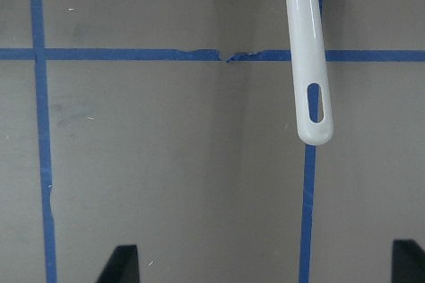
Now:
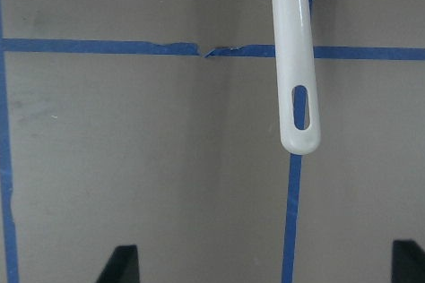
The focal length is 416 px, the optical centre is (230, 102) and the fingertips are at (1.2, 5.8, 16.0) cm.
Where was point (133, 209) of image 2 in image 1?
[161, 203]
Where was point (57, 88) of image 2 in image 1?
[93, 92]
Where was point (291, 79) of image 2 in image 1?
[306, 78]
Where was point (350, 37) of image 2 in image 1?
[357, 41]
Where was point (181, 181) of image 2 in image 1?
[205, 176]
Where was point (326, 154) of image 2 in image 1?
[338, 150]
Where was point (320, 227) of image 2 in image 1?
[334, 218]
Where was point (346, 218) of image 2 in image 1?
[358, 209]
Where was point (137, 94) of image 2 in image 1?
[165, 97]
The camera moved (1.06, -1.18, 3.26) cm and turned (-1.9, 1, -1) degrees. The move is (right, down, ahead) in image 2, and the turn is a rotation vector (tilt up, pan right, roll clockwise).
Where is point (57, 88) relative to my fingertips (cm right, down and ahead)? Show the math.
Same point in image 1: (93, 92)
Lens distortion: small
Corrected for the turn = (93, 92) rotated by (1.9, -1, 1) degrees = (85, 76)
Parallax in x = 85 - 57 = 28 px
Pixels from centre = 85 - 230 = -145 px
Depth = (focal length * move right - pixels from centre * move ahead) / parallax = (416 * 1.06 - (-145) * 3.26) / 28 = (440.96 - (-472.7)) / 28 = 913.66 / 28 = 32.6 cm
Right of the camera = (x - centre x) * depth / focal length = (57 - 230) * 32.6 / 416 = -13.6 cm
Down from the camera = (y - centre y) * depth / focal length = (88 - 102) * 32.6 / 416 = -1.1 cm
Offset = (right, down, depth) - fingertips = (-13.6, -1.1, 32.6) - (1.2, 5.8, 16.0) = (-14.8, -6.9, 16.6) cm
Between the fingers? no
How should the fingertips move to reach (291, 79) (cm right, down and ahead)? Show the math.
Same point in image 1: (306, 78)
Lens distortion: small
Corrected for the turn = (306, 78) rotated by (1.9, -1, 1) degrees = (299, 65)
Parallax in y = 65 - 79 = -14 px
Pixels from centre = 65 - 102 = -37 px
Depth = (focal length * move down - pixels from centre * move ahead) / parallax = (416 * (-1.18) - (-37) * 3.26) / (-14) = (-490.88 - (-120.62)) / (-14) = -370.26 / (-14) = 26.4 cm
Right of the camera = (x - centre x) * depth / focal length = (291 - 230) * 26.4 / 416 = 3.9 cm
Down from the camera = (y - centre y) * depth / focal length = (79 - 102) * 26.4 / 416 = -1.5 cm
Offset = (right, down, depth) - fingertips = (3.9, -1.5, 26.4) - (1.2, 5.8, 16.0) = (2.7, -7.3, 10.4) cm
Between the fingers? no
